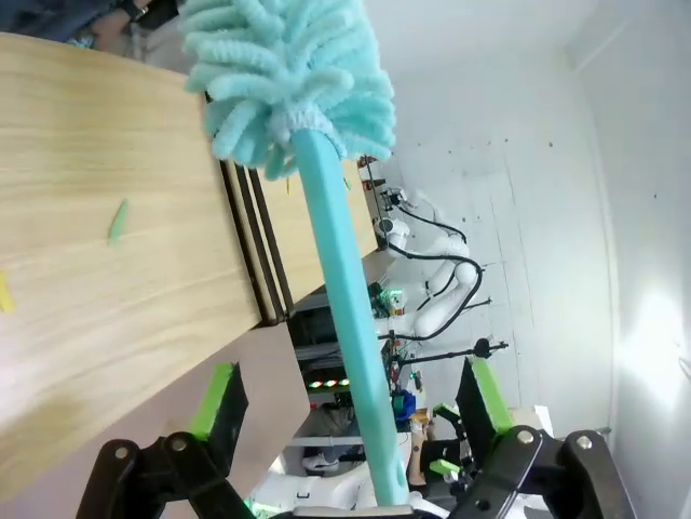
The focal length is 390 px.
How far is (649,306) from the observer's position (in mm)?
2311

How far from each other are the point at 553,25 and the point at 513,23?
338 mm

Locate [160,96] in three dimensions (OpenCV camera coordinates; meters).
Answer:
(-0.118, -0.107, 0.214)

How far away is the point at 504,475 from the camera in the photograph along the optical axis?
0.08m

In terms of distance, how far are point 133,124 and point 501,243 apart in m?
3.48

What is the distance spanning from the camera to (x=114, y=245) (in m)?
0.17

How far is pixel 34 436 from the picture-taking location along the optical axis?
0.11 m

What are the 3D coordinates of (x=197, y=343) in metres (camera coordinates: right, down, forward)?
(-0.087, 0.045, 0.215)

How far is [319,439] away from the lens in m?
2.32

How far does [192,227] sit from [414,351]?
8.860ft

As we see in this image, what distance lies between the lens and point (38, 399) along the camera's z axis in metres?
0.11

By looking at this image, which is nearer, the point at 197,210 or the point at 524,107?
the point at 197,210

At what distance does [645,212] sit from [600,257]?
94.8 centimetres

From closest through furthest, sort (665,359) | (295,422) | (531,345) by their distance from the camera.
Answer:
(295,422) < (665,359) < (531,345)

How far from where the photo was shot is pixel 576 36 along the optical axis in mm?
2376

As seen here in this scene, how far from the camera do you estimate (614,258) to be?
2.92 m

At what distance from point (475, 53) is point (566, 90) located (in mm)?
898

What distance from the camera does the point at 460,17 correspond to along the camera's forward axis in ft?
7.11

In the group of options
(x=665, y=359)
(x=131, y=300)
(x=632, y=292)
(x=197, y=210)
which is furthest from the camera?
(x=632, y=292)

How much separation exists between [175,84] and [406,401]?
2124 mm

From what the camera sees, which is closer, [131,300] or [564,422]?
[131,300]

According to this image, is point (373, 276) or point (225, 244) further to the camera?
point (373, 276)

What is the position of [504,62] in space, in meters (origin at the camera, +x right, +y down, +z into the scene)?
(1.401, -1.794, 2.949)
